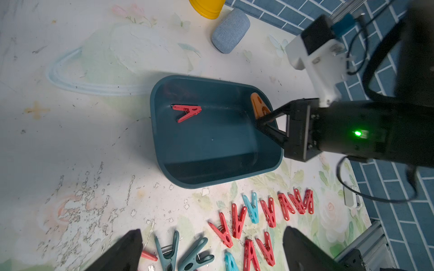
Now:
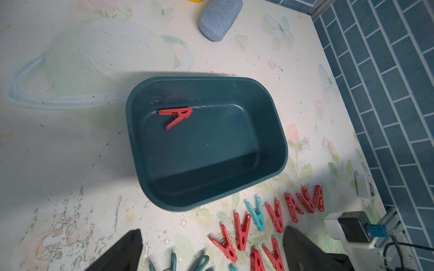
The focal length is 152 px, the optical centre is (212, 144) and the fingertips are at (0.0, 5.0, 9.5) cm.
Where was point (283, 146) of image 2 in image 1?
[278, 148]
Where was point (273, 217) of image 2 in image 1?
[267, 212]
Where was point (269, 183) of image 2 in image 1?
[264, 182]
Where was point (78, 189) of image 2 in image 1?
[98, 164]
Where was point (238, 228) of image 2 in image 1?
[234, 218]
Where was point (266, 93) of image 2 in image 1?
[266, 101]
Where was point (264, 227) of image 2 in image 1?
[258, 221]
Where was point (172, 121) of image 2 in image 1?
[183, 116]
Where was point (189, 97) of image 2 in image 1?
[200, 97]
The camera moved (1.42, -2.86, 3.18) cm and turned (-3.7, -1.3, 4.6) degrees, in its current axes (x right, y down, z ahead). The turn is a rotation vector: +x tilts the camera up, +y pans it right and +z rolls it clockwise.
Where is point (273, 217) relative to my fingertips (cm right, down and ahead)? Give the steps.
Same point in image 1: (267, 212)
Lens distortion: small
With the camera's turn undone = (267, 212) rotated by (3.7, 1.3, -4.6) degrees = (274, 196)
Parallax in y = 196 - 217 = -21 px
Pixels from centre = 196 - 144 = 52 px
Depth = (focal length · move down - pixels from centre · move ahead) / parallax = (152 · (-2.86) - 52 · 3.18) / (-21) = (-434.72 - 165.36) / (-21) = -600.08 / (-21) = 28.6 cm
Right of the camera ≈ 11.5 cm
Down from the camera ≈ 12.9 cm
Offset = (right, down, depth) - fingertips = (11.5, 12.9, 28.6) - (0.0, 5.0, 9.5) = (11.5, 7.9, 19.1) cm
Would closing now pinch that exact spot? no
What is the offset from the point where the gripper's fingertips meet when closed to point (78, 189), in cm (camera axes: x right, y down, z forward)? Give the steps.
Same point in image 1: (98, 164)
Lens distortion: small
With the camera's turn undone = (98, 164) rotated by (3.7, 1.3, -4.6) degrees = (106, 163)
Parallax in x = 106 - 78 = 28 px
Pixels from centre = 106 - 212 = -106 px
Depth = (focal length · move right - pixels from centre · move ahead) / parallax = (152 · 1.42 - (-106) · 3.18) / 28 = (215.84 - (-337.08)) / 28 = 552.92 / 28 = 19.7 cm
Right of the camera ≈ -17.4 cm
Down from the camera ≈ 5.5 cm
Offset = (right, down, depth) - fingertips = (-17.4, 5.5, 19.7) - (0.0, 5.0, 9.5) = (-17.4, 0.5, 10.2) cm
Would closing now pinch that exact spot? no
